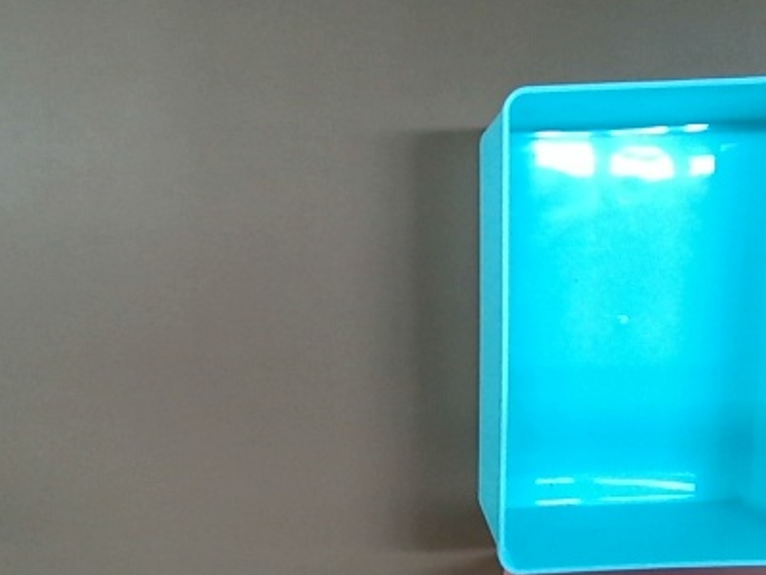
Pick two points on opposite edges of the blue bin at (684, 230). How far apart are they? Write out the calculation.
Physical size ~ 31.8 cm
Edge pixels: (685, 83), (685, 566)
Size in the image = 566 - 83 = 483 px
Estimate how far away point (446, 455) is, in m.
0.590
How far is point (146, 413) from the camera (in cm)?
58.8
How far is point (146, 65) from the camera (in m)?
0.543
